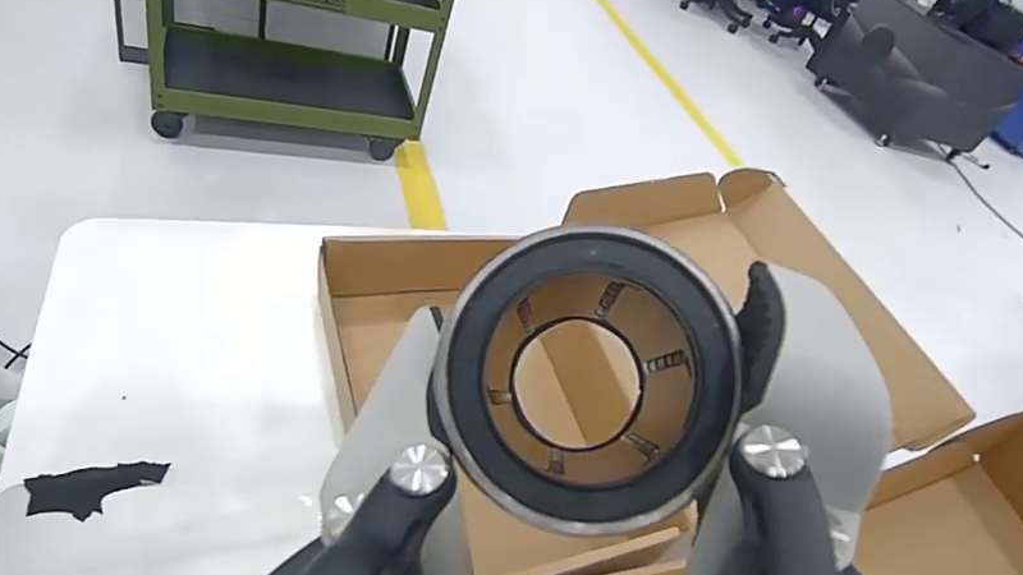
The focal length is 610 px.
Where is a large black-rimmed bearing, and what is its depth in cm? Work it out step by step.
Pixel: (631, 284)
Endpoints: (431, 381), (741, 381)
Size in the image = 741 - 431 = 310 px
Actual size ≈ 5.0 cm
Depth = focal length · actual size / size in the image = 610 · 5.0 / 310 = 9.8 cm
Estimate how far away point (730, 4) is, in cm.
359.5
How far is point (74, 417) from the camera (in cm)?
42.2
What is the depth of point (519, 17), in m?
2.636
